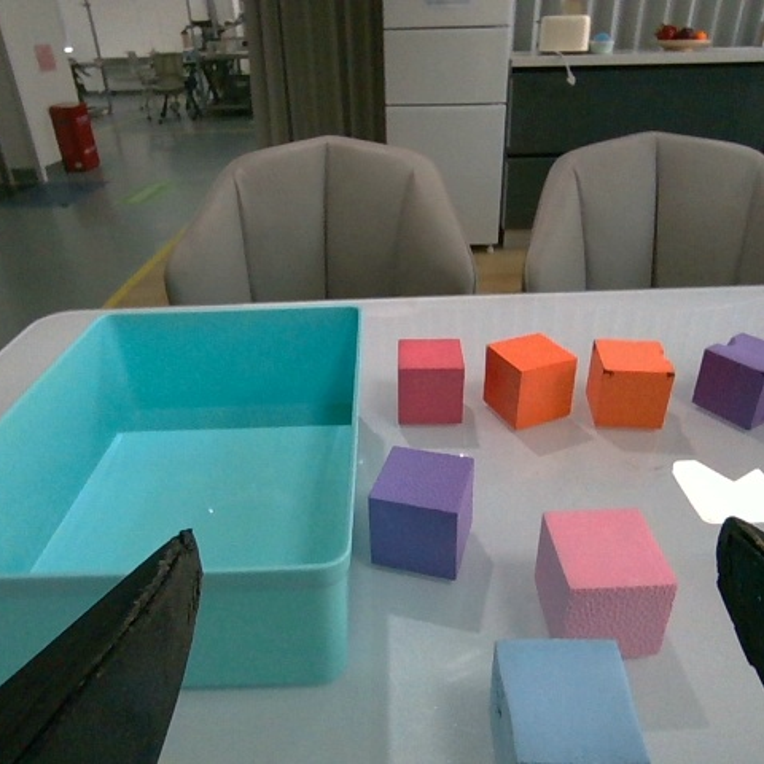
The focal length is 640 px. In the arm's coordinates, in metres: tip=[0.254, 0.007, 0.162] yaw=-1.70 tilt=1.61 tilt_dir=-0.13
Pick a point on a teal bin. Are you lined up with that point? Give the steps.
Teal bin: pixel (272, 621)
Spot straight below the gripper: below the picture
Error right in the picture ≈ -0.060 m
Error up in the picture ≈ 0.148 m
Picture right, in the arm's axes = (cos(yaw), sin(yaw)) = (cos(-1.70), sin(-1.70)) = (-0.129, -0.992)
Picture up, in the arm's axes = (-sin(yaw), cos(yaw)) = (0.992, -0.129)
Move = error right · picture right + error up · picture up = -0.060 · (-0.129, -0.992) + 0.148 · (0.992, -0.129) = (0.155, 0.040) m
Target = tip + move = (0.254, 0.007) + (0.155, 0.040) = (0.409, 0.047) m
Distance to move = √(0.155² + 0.040²) = 0.160 m
Lined up (within 0.02 m)? 0.160 ≥ 0.02, so no
